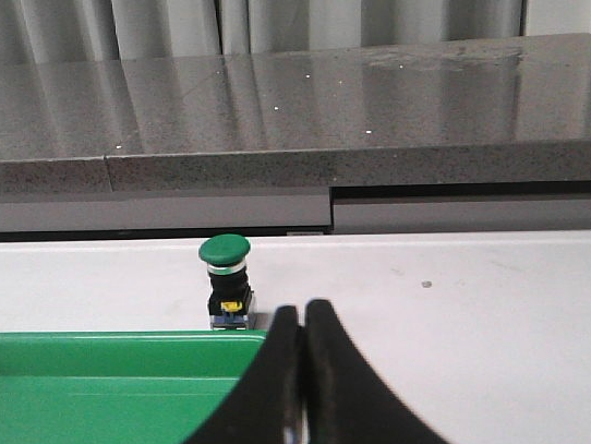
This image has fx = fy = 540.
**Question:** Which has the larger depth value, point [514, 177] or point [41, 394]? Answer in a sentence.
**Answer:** The more distant is point [514, 177].

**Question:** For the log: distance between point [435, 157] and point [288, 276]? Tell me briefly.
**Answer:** Looks like 178 millimeters.

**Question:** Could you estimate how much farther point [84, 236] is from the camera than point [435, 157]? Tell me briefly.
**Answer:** Just about 100 millimeters.

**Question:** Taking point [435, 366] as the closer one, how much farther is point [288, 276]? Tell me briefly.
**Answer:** by 115 millimeters

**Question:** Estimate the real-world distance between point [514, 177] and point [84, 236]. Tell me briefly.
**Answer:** roughly 457 millimeters

